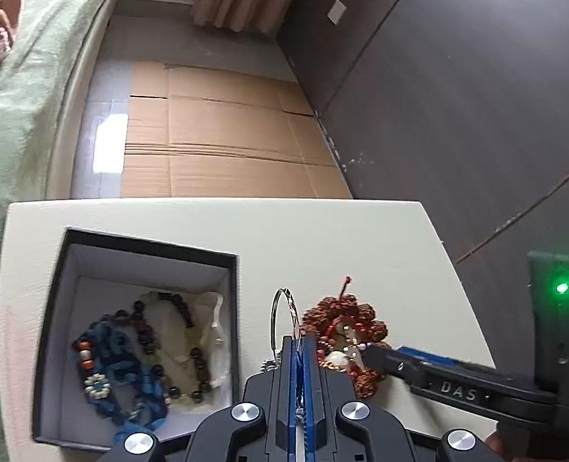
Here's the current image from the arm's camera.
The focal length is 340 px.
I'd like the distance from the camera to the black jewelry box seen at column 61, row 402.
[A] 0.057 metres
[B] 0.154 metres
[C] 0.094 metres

[B] 0.154 metres

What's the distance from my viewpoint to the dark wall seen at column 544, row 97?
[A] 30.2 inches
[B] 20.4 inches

[B] 20.4 inches

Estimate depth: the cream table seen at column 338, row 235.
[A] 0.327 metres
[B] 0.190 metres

[A] 0.327 metres

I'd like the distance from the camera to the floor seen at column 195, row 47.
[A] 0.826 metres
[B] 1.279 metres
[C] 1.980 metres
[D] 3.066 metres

[B] 1.279 metres

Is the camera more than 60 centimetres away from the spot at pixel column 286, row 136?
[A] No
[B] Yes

[B] Yes

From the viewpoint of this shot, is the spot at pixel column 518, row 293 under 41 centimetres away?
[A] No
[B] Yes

[A] No

